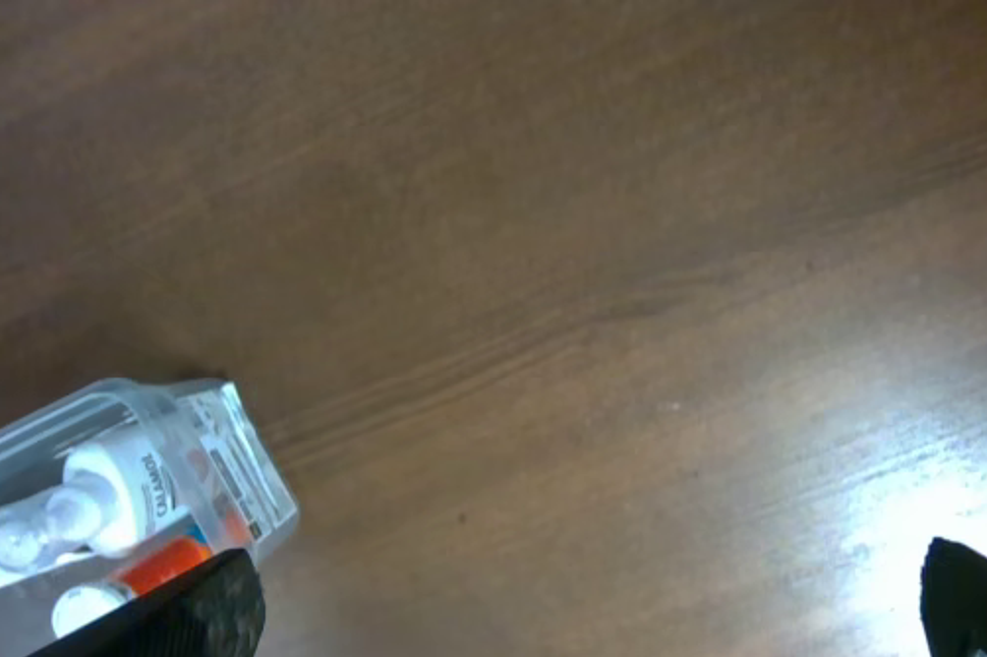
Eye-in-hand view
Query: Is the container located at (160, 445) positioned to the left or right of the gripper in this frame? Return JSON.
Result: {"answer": "left"}
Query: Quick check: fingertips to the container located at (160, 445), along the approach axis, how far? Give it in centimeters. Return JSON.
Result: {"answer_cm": 20.2}
